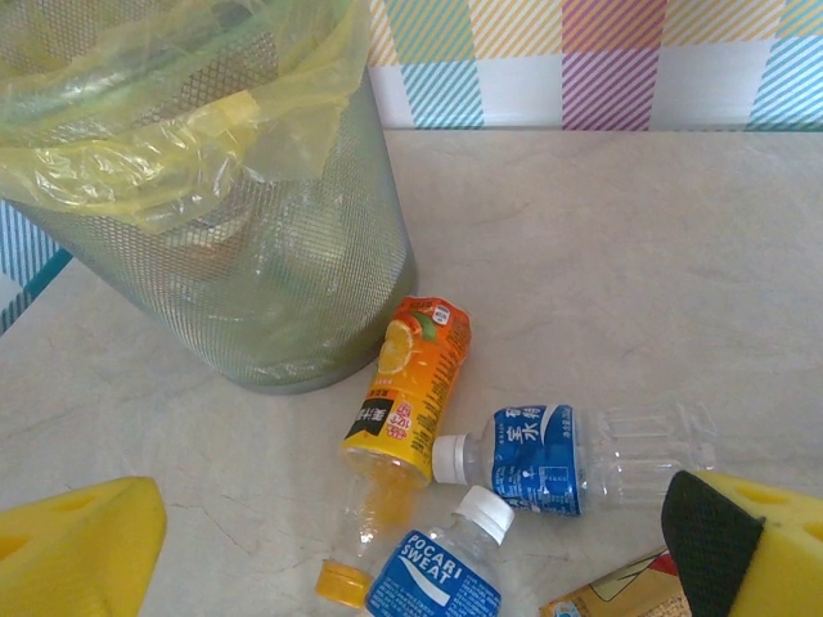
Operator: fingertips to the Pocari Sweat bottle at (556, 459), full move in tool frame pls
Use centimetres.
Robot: right 8.1 cm, down 12.4 cm, forward 14.6 cm
